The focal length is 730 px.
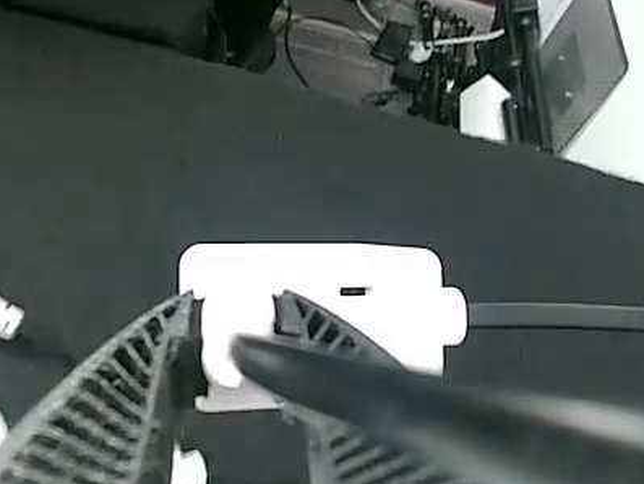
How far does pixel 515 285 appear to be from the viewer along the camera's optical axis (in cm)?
35.4

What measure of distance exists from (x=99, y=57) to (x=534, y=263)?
24.4 cm

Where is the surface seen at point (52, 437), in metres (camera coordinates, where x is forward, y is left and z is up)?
(0.093, 0.034, -0.025)

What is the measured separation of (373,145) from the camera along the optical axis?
1.266 feet

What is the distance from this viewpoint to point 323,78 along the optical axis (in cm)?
140.9

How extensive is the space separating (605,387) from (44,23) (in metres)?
0.330

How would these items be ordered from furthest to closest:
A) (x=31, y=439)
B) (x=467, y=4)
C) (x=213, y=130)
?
(x=467, y=4)
(x=213, y=130)
(x=31, y=439)

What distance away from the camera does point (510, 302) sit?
0.346m

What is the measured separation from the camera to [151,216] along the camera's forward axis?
33.0cm

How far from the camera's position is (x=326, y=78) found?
1410 mm

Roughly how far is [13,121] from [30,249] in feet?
0.243

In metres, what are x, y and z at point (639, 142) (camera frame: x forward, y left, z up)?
(0.932, -0.393, 0.124)

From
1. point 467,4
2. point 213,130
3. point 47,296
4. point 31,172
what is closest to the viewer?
point 47,296

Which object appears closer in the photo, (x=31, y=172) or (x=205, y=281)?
(x=205, y=281)

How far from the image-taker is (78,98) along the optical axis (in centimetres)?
36.0

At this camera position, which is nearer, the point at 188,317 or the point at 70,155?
the point at 188,317

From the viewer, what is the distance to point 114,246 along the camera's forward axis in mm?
317

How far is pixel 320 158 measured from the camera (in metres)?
0.372

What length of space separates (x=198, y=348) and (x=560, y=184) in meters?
0.318

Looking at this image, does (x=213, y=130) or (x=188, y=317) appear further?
(x=213, y=130)

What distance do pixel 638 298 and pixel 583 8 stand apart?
92.9cm

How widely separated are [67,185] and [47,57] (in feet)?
0.277

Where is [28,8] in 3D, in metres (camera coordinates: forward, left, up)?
(0.405, 0.166, 0.131)
